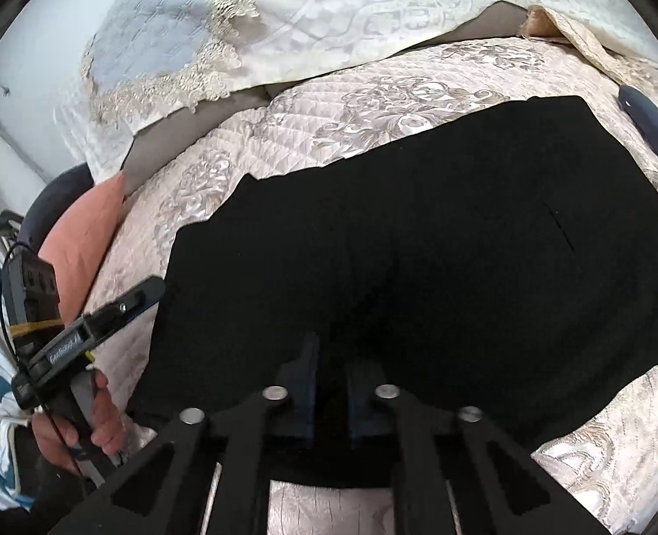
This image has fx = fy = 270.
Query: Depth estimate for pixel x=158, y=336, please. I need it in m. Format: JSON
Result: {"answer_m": 0.197}
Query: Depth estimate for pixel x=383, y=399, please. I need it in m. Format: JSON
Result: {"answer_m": 0.075}
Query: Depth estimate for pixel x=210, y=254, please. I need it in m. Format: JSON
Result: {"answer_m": 0.209}
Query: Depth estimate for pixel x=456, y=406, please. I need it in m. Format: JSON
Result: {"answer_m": 0.087}
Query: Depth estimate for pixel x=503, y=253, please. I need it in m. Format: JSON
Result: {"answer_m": 0.103}
